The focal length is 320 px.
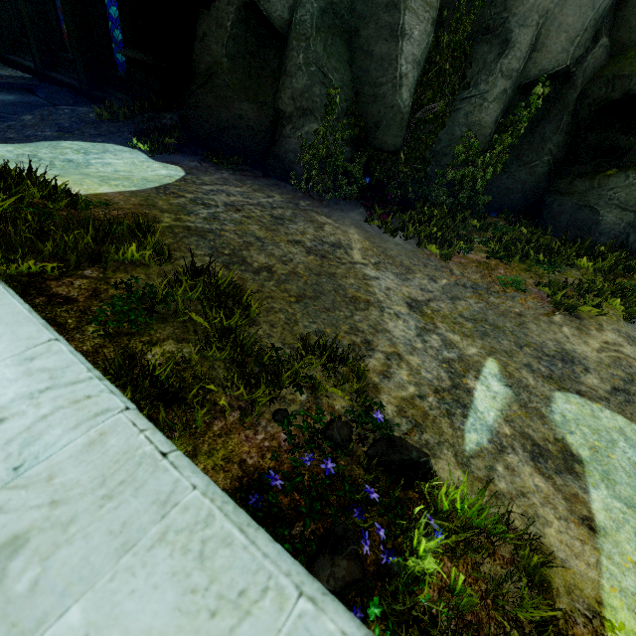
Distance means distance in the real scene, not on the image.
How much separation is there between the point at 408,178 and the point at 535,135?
325cm

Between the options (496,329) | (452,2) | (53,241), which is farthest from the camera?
(452,2)

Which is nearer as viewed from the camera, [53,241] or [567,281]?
[53,241]

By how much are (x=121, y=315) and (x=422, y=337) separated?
3621 mm

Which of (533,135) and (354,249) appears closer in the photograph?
(354,249)

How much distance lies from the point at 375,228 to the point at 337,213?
101 cm

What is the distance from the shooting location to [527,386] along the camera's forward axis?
4.13 metres

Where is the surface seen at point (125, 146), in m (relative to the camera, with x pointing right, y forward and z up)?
(-5.14, 8.51, 4.59)

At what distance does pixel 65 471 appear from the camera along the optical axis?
1.19 feet

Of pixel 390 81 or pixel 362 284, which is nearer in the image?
pixel 362 284

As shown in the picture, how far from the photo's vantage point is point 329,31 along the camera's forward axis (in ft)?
22.3

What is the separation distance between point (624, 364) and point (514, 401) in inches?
101

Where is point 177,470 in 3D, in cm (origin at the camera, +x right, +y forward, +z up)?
(-17, 39, -19)

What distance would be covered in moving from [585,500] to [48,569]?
4.00 meters

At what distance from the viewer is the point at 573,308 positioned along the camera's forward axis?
5.67 m

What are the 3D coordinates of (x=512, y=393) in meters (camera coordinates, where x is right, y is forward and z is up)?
(2.41, 3.95, -0.93)

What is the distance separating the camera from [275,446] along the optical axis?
2484 millimetres

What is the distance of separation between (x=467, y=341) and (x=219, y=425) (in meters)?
3.74

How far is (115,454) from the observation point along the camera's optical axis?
1.27ft

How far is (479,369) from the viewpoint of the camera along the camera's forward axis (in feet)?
13.8

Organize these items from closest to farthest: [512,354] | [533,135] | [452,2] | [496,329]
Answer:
[512,354]
[496,329]
[452,2]
[533,135]

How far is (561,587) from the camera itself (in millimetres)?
2236

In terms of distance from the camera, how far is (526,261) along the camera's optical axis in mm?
7129
